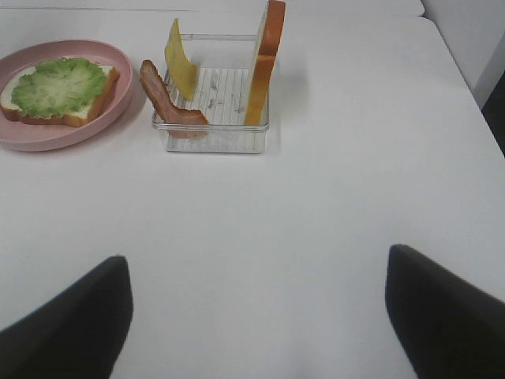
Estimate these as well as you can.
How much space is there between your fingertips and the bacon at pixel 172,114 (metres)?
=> 0.36 m
